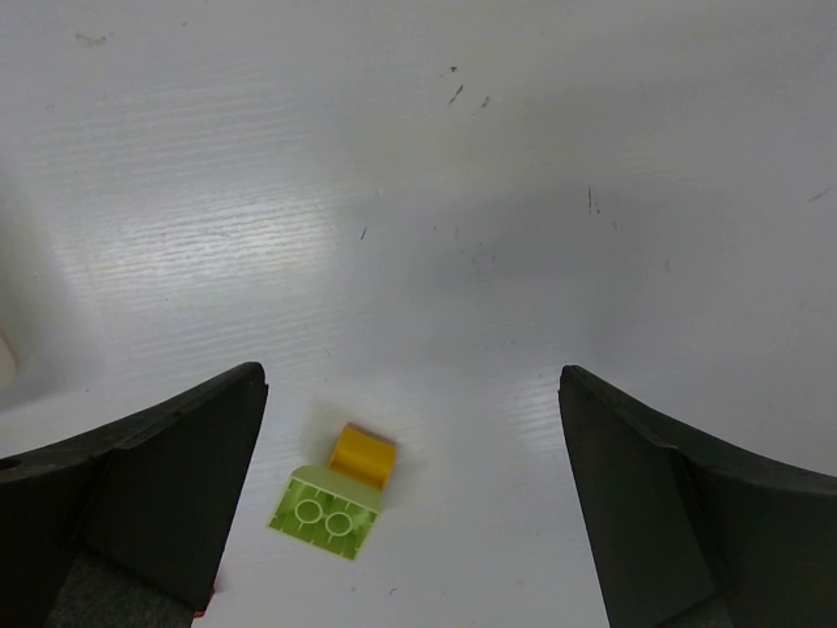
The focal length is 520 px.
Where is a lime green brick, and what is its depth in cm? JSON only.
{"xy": [327, 509], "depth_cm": 24.9}
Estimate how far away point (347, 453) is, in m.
0.265
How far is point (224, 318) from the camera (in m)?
0.263
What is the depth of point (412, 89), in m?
0.244
